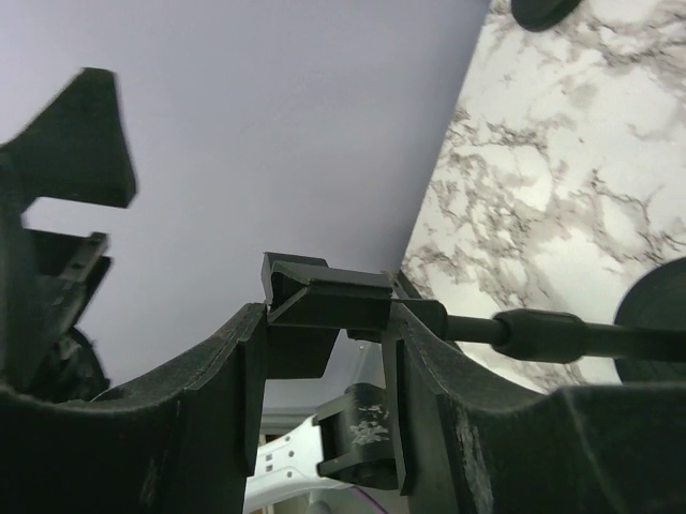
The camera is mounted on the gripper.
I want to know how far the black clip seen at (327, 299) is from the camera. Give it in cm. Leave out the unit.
12.9

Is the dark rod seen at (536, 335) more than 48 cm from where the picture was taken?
Nope.

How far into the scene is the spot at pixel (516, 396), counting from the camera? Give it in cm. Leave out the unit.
6.8

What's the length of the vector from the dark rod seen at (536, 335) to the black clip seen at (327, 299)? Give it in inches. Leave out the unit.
4.7

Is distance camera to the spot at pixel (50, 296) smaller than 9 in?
Yep.

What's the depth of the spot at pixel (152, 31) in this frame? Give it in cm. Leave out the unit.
46.0

